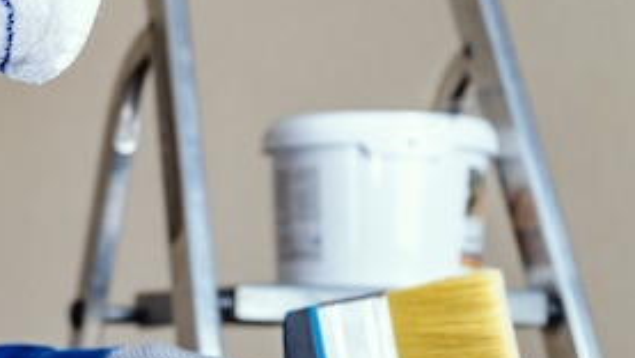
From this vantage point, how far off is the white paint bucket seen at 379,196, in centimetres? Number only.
157.3
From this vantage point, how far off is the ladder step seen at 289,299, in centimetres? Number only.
151.9
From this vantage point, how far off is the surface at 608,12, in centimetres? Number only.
217.3
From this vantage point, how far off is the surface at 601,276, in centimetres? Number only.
213.7
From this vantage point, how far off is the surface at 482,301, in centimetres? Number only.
125.3
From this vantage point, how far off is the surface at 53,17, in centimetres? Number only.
106.0
